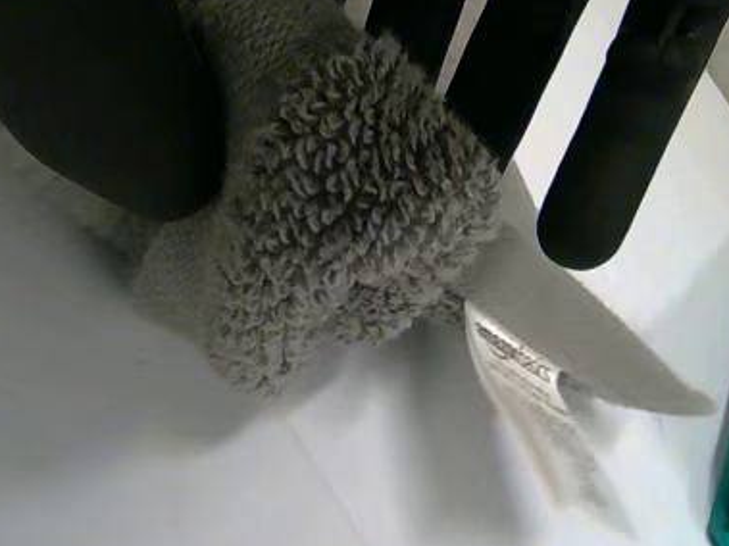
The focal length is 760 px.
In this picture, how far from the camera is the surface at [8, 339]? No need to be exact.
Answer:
From the lens, the surface at [8, 339] is about 13 cm away.
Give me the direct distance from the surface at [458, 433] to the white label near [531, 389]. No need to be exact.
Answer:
Between the surface at [458, 433] and the white label near [531, 389], the distance is 3 cm.
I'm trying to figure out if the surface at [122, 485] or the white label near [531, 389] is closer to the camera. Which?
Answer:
Out of the surface at [122, 485] and the white label near [531, 389], closest to the camera is the surface at [122, 485].
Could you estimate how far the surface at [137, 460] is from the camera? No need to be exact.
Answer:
By my estimate, the surface at [137, 460] is 14 cm from the camera.
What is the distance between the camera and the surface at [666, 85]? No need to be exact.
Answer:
The distance between the lens and the surface at [666, 85] is 12 cm.
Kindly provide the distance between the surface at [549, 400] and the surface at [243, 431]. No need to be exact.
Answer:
From the surface at [549, 400] to the surface at [243, 431] it is 11 cm.
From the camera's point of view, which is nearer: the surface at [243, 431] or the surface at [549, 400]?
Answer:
Of the surface at [243, 431] and the surface at [549, 400], the one in front from the camera's view is the surface at [243, 431].
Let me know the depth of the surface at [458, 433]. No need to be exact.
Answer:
The distance from the camera to the surface at [458, 433] comes out to 20 cm.
